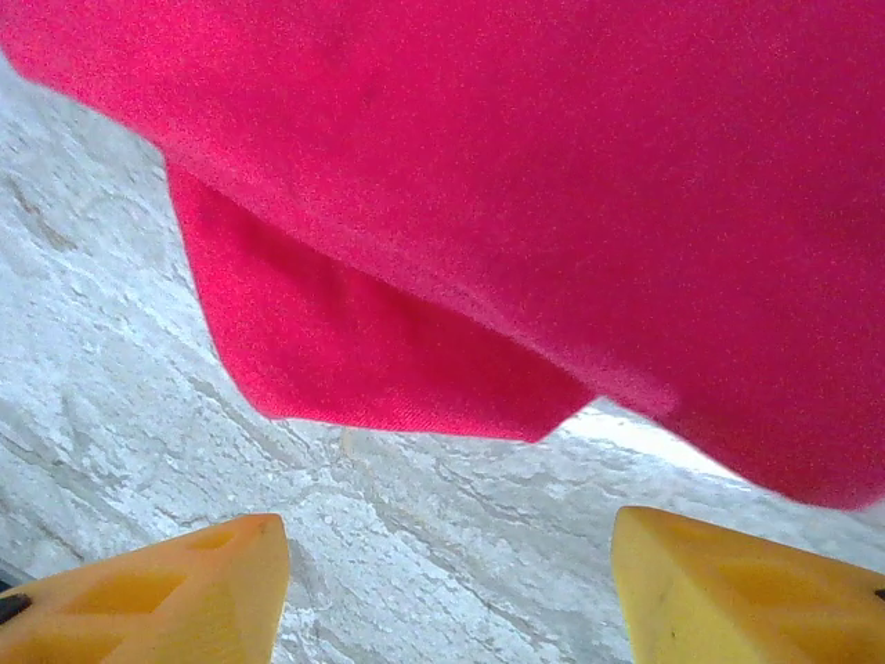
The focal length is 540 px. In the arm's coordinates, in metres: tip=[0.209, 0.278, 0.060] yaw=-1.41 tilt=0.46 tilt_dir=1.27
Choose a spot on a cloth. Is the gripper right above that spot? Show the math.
Cloth: at (646, 134)
Going straight down, the gripper lands at: (520, 439)
Gap right in the picture ≈ 0.026 m
Gap up in the picture ≈ 0.067 m
Picture right, in the arm's axes = (cos(yaw), sin(yaw)) = (cos(-1.41), sin(-1.41)) = (0.160, -0.987)
Picture up, in the arm's axes = (-sin(yaw), cos(yaw)) = (0.987, 0.160)
Move = gap right × picture right + gap up × picture up = 0.026 × (0.160, -0.987) + 0.067 × (0.987, 0.160) = (0.070, -0.015) m
New position = tip + move = (0.209, 0.278) + (0.070, -0.015) = (0.279, 0.263) m
Distance to move = √(0.070² + (-0.015)²) = 0.072 m
Lined up (within 0.02 m)? 0.072 ≥ 0.02, so no
